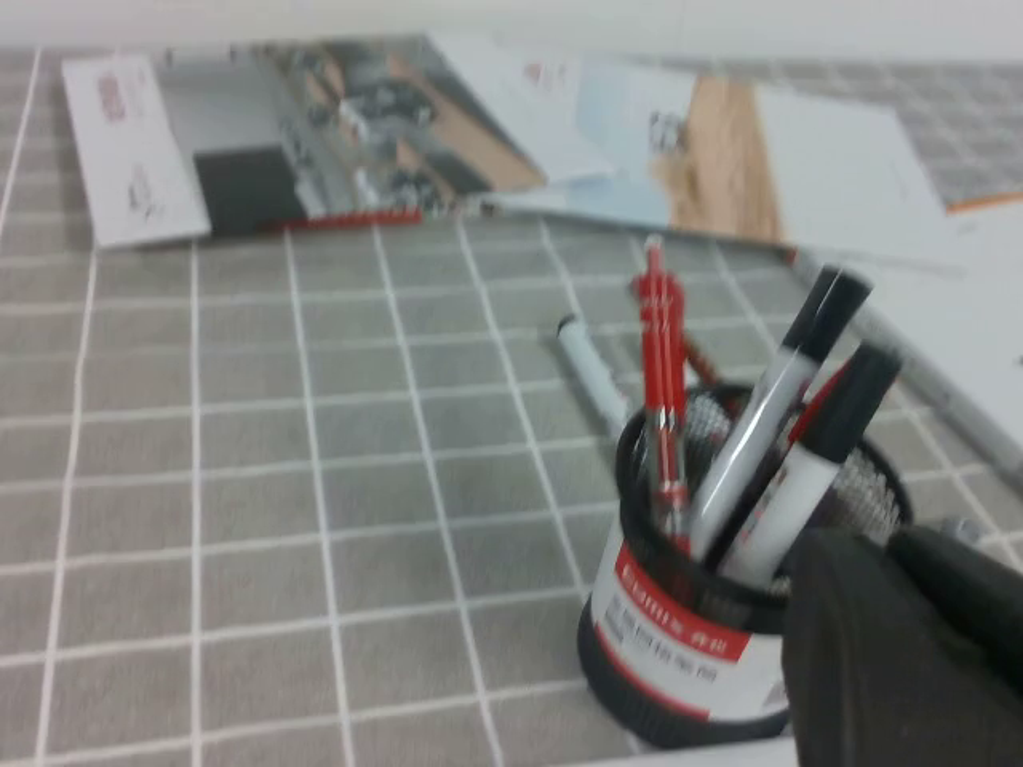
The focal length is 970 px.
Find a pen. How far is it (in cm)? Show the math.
Location: (816, 459)
Edge pixels: (789, 453), (832, 480)
Apparent size = √((832 - 789)² + (480 - 453)²) = 51 px
Actual size ≈ 1.5 cm
Distance = focal length · actual size / apparent size = 970 · 1.5 / 51 = 28.5 cm
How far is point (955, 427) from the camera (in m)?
0.471
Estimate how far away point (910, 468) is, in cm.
44.9
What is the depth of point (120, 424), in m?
0.416
